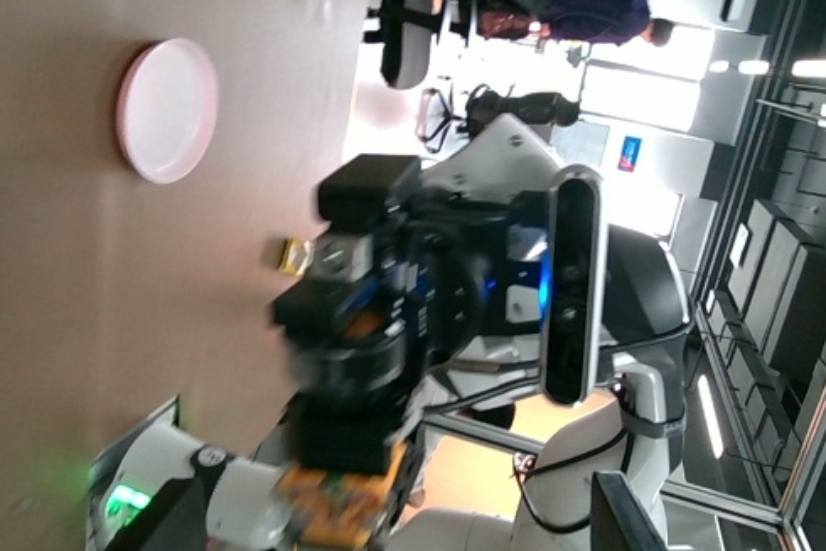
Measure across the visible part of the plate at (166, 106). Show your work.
Physical span ≈ 18.7 cm
Opposite edges: (166, 41), (166, 182)
Span in pixels = 182 − 41 = 141 px
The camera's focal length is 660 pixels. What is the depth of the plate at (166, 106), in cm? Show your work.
Depth = focal length × physical span / span in pixels = 660 × 18.7 / 141 = 87.5 cm
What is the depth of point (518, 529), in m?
0.65
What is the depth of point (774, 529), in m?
1.43
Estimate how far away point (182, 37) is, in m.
0.86
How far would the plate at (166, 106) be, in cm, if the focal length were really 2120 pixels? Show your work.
Depth = focal length × physical span / span in pixels = 2120 × 18.7 / 141 = 281.2 cm
